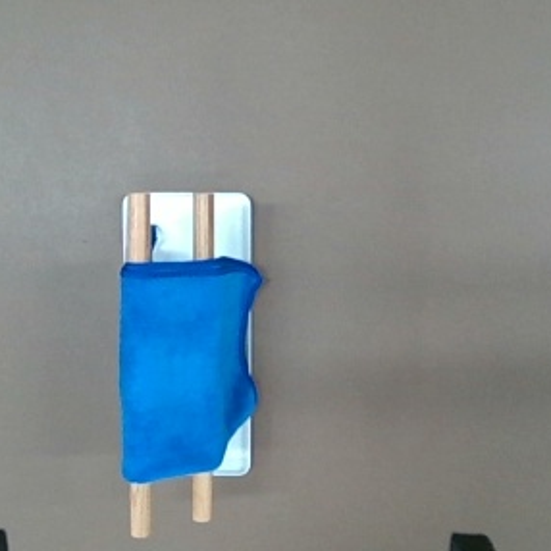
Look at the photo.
If this image were split down the middle into two tiles, which tile would hold the towel at (185, 384), right or left?
Answer: Left
Would someone who claims the white base plate at (168, 207) lies right of the image centre be mistaken?
Answer: Yes
